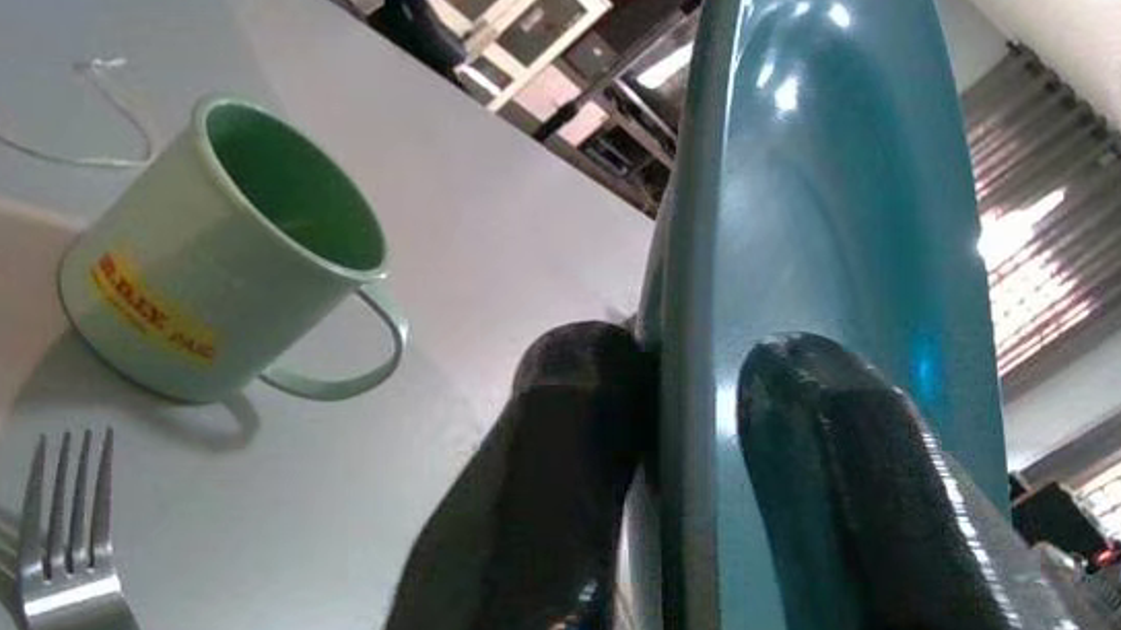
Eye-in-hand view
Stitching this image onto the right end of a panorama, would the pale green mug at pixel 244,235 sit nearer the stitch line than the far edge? Yes.
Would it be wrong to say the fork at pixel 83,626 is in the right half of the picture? Yes.
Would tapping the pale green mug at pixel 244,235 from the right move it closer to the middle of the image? No.
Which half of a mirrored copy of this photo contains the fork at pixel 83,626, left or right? Right.
